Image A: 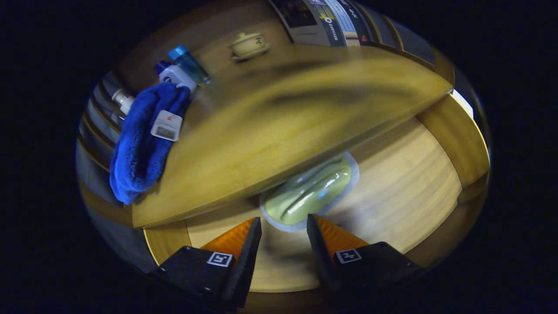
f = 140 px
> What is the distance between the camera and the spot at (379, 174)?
It's roughly 0.158 metres from the lens.
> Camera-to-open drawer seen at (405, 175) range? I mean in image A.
The open drawer seen at (405, 175) sits about 0.143 metres away.
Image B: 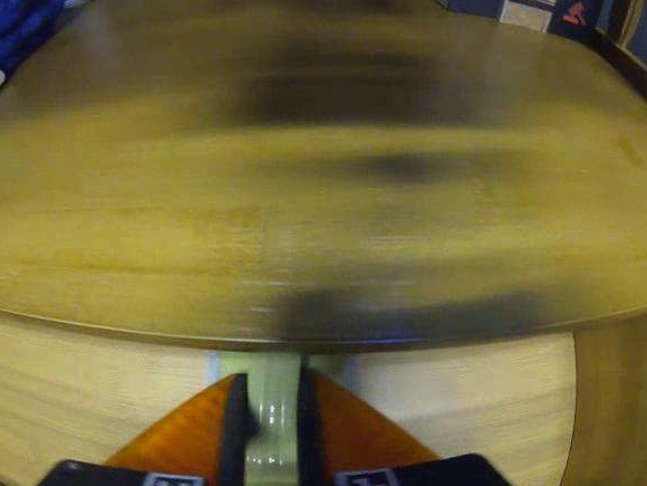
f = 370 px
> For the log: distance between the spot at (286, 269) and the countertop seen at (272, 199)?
That's roughly 0.022 metres.
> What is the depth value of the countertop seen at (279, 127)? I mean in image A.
I'd estimate 0.081 metres.
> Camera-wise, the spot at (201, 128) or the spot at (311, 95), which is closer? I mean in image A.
The nearer one is the spot at (311, 95).
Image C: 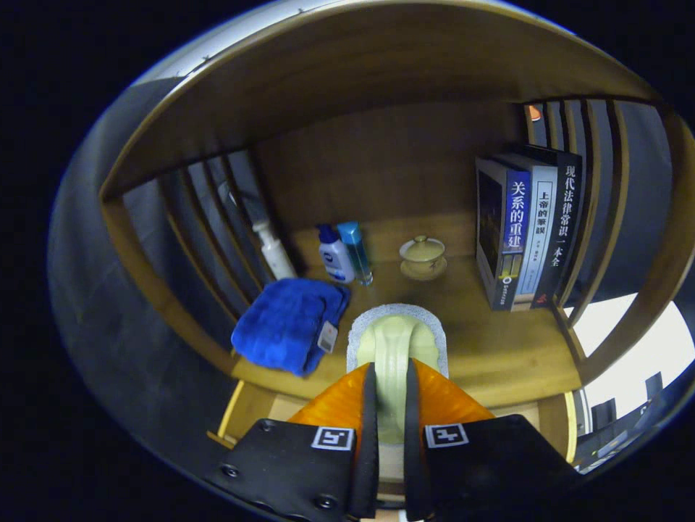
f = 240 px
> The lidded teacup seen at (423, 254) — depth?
I'd say 0.413 metres.
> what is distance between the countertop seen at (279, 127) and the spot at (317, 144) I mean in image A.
The distance is about 0.027 metres.
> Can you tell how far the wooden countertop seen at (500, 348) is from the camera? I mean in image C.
About 0.254 metres from the camera.
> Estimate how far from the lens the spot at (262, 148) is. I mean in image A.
About 0.078 metres.
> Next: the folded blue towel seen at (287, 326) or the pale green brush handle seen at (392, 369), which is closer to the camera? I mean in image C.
The closer one is the pale green brush handle.
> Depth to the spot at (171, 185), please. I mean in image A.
Its depth is about 0.094 metres.
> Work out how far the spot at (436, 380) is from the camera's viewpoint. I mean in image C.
About 0.098 metres.
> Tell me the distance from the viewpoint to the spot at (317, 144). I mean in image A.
Approximately 0.068 metres.
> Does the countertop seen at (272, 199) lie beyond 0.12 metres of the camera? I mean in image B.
no
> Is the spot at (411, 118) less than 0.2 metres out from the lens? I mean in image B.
yes
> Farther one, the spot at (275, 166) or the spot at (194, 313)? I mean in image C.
Probably the spot at (194, 313).
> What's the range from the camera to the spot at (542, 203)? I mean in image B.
It's roughly 0.091 metres from the lens.
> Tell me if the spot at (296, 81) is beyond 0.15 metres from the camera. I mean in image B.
no
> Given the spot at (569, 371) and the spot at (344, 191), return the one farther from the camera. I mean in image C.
The spot at (344, 191) is further away.
